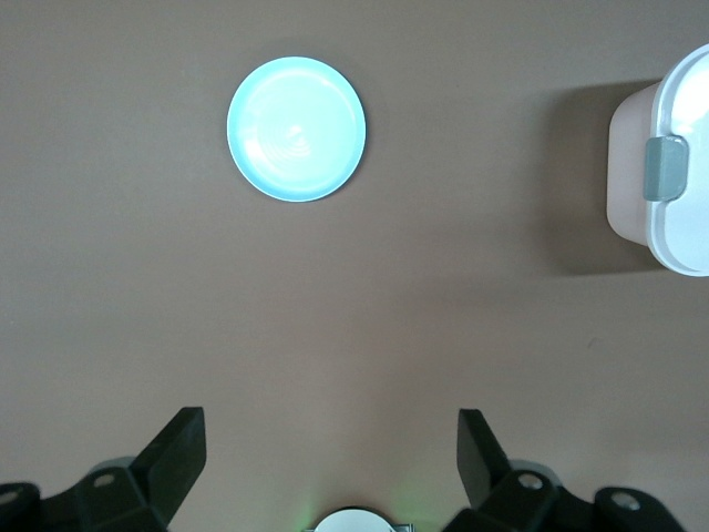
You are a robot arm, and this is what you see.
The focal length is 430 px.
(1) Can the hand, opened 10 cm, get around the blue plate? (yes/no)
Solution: No.
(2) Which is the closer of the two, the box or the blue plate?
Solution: The box.
